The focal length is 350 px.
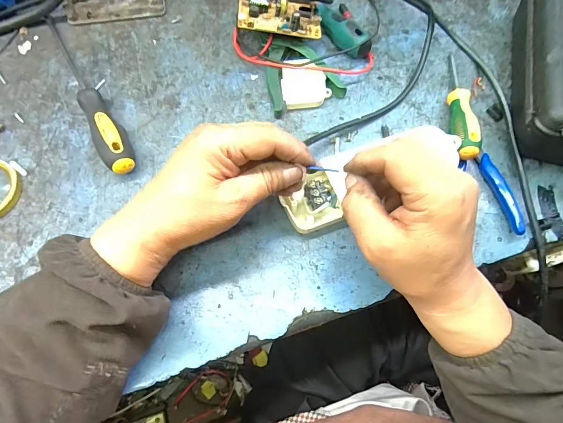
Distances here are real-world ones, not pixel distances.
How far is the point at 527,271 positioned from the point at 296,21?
0.372 m

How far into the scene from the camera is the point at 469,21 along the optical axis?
1.508 ft

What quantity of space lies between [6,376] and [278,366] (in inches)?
12.41

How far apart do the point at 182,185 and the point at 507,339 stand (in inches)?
10.18

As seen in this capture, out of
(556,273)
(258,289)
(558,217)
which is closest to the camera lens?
(258,289)

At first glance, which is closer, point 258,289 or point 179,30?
point 258,289

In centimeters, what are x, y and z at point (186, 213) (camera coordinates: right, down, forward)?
(-6.7, 0.1, 24.6)

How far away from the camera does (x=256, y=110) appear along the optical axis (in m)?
0.399

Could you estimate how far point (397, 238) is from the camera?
0.232 meters

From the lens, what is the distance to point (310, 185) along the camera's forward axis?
332mm

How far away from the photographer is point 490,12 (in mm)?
467

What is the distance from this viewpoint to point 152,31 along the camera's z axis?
443mm

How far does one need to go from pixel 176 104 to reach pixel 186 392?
91.0 cm

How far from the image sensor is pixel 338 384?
43.5 centimetres

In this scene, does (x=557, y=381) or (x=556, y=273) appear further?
(x=556, y=273)

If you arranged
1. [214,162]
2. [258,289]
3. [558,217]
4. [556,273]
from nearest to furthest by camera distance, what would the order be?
[214,162] → [258,289] → [558,217] → [556,273]

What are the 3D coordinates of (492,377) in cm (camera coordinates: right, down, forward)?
(14.7, 11.6, 24.4)

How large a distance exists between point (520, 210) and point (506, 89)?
0.163m

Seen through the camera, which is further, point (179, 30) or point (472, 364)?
point (179, 30)

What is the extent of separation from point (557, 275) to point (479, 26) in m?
1.029

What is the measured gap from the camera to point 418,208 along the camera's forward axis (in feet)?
0.740

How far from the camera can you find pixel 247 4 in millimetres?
401

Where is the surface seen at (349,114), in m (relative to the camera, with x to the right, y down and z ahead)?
(0.077, -0.111, 0.398)
